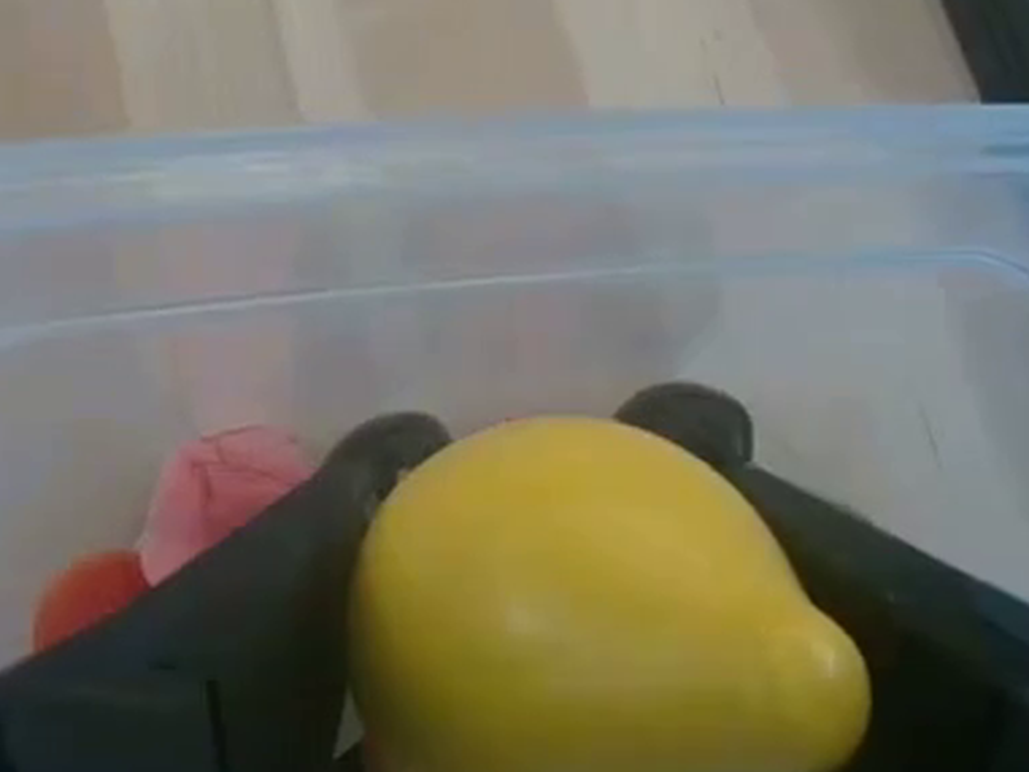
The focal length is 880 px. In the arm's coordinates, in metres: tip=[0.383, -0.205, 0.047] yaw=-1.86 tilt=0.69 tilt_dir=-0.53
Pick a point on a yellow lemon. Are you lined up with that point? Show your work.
Yellow lemon: pixel (584, 630)
Going straight down, the gripper lands at: (546, 533)
Gap right in the image ≈ -0.007 m, after correcting for the viewing angle (in raw pixels, the point is right of the landing spot)
Gap up in the image ≈ -0.012 m
Image right, in the arm's axes = (cos(yaw), sin(yaw)) = (cos(-1.86), sin(-1.86)) = (-0.285, -0.958)
Image up, in the arm's axes = (-sin(yaw), cos(yaw)) = (0.958, -0.285)
Move = gap right × image right + gap up × image up = -0.007 × (-0.285, -0.958) + (-0.012) × (0.958, -0.285) = (-0.010, 0.010) m
Goal = tip + move = (0.383, -0.205) + (-0.010, 0.010) = (0.373, -0.195) m
Length of the move = √((-0.010)² + 0.010²) = 0.014 m
Lined up (within 0.02 m)? 0.014 < 0.02, so yes
